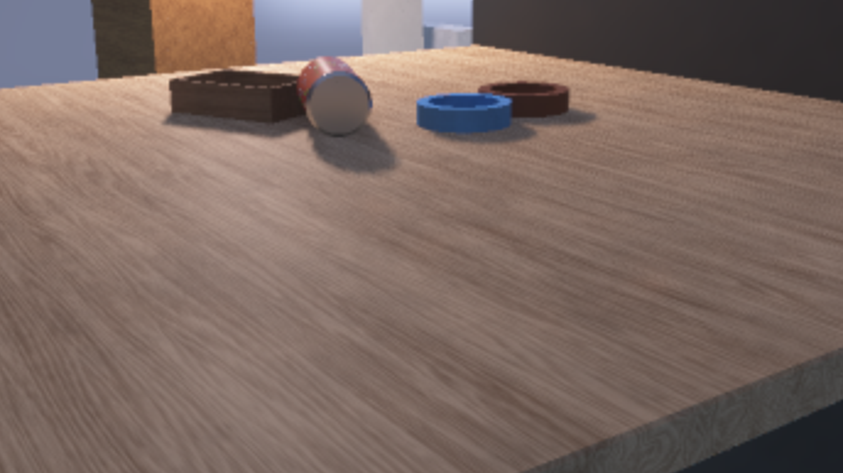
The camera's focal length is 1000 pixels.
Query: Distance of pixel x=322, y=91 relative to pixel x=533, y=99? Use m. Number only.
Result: 0.240
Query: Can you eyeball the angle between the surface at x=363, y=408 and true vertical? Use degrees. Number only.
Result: 90
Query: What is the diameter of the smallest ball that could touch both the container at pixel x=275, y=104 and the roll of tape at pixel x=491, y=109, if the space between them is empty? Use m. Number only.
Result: 0.131
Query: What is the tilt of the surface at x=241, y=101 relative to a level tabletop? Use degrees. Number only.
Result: 90
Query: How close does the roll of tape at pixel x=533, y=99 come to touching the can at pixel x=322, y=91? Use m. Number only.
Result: 0.136
